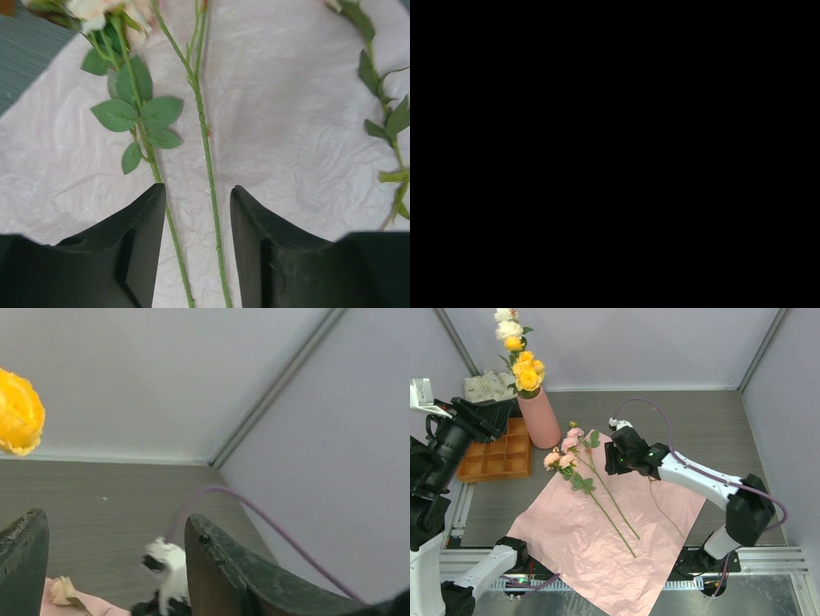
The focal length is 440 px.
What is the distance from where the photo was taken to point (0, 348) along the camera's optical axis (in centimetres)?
68.4

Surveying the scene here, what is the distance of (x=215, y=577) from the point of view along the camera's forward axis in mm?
97

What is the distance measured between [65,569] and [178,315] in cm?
50.6

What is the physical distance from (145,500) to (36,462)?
255 millimetres

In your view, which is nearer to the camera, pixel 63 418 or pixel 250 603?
pixel 250 603

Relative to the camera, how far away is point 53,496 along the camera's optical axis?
2.740 ft

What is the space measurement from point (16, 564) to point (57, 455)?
874 millimetres

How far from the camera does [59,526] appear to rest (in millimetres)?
793

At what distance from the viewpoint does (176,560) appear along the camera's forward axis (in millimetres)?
471

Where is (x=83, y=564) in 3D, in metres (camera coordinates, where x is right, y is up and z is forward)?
(-0.216, -0.183, 0.762)

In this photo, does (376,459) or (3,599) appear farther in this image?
(376,459)

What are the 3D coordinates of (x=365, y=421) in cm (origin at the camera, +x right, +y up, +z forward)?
(31.7, 8.3, 96.7)

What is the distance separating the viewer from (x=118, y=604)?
0.746 metres

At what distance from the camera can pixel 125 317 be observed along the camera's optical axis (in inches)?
30.38

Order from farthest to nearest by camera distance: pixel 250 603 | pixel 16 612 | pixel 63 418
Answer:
pixel 63 418 → pixel 16 612 → pixel 250 603

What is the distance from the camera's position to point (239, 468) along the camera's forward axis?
120.0cm

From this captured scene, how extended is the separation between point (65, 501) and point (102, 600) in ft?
0.703

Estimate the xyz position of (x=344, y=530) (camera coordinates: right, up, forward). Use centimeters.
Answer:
(28.2, -14.3, 98.9)

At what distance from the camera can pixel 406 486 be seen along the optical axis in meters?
0.908

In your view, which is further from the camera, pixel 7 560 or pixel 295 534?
pixel 295 534

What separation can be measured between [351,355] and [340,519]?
345 mm

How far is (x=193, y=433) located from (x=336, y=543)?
40.9 centimetres

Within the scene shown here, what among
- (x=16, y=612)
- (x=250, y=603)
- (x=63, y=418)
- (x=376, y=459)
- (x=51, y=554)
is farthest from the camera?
(x=376, y=459)
